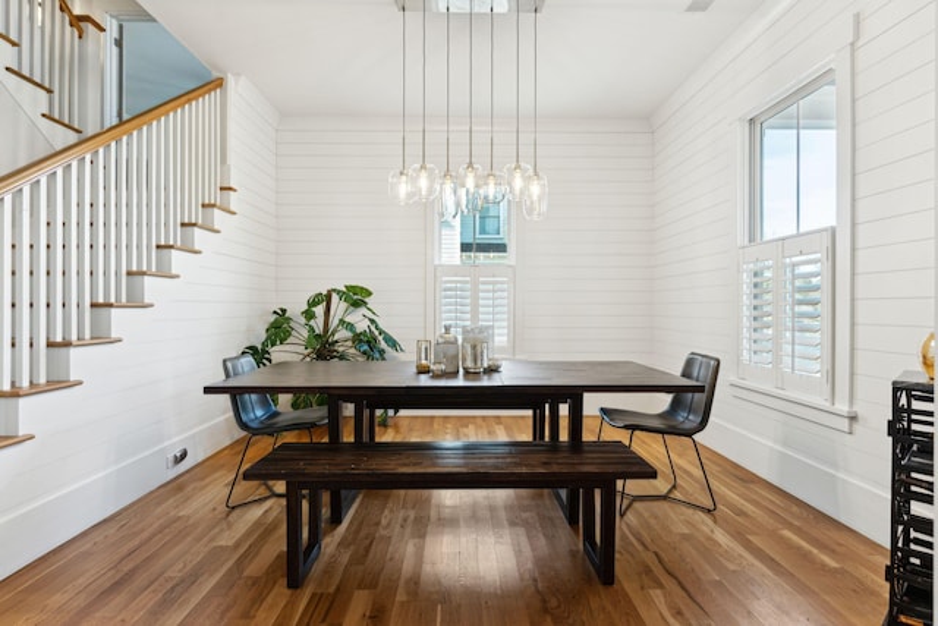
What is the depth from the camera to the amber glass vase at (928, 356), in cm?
189.7
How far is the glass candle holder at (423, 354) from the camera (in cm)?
310.5
